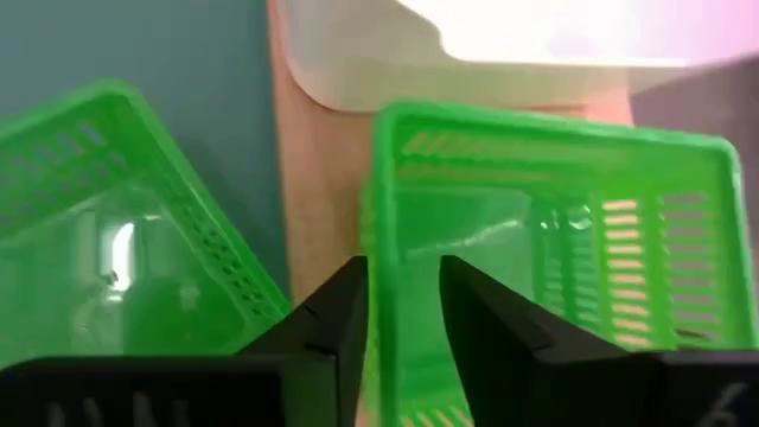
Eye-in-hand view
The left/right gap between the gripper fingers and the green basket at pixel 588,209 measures 96 millimetres right.
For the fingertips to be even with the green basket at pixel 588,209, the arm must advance 88 millimetres.
